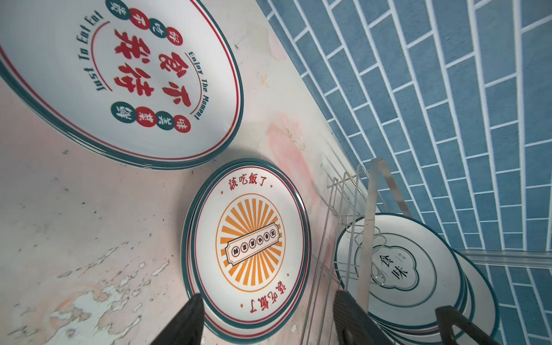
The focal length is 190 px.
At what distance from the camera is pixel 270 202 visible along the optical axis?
0.271 metres

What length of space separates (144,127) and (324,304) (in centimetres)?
35.7

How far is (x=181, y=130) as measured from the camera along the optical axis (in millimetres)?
203

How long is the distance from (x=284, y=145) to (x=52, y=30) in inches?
10.73

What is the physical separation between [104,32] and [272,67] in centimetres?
24.6

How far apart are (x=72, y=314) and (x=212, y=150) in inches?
6.38

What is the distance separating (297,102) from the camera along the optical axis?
38.8cm

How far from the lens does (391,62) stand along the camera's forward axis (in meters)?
0.363

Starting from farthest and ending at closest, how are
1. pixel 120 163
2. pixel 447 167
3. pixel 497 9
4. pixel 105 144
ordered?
pixel 447 167
pixel 497 9
pixel 120 163
pixel 105 144

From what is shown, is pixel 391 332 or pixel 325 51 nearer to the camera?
pixel 391 332

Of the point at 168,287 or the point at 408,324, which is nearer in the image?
the point at 168,287

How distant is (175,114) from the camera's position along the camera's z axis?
7.96 inches

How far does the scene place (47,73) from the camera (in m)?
0.141

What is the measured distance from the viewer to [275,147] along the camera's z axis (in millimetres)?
322

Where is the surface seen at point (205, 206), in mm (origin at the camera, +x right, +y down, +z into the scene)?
(-65, 18, 200)

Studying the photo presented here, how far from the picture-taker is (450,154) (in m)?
0.444

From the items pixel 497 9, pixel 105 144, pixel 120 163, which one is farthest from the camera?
pixel 497 9

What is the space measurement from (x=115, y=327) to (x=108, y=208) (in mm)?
89

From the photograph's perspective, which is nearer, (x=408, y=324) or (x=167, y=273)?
(x=167, y=273)

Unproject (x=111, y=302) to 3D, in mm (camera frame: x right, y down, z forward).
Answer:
(-126, 84, 154)

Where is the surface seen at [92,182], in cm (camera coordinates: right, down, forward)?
(-14.4, -0.5, 15.8)

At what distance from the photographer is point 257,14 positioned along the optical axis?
1.132ft

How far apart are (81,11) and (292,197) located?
0.910 ft
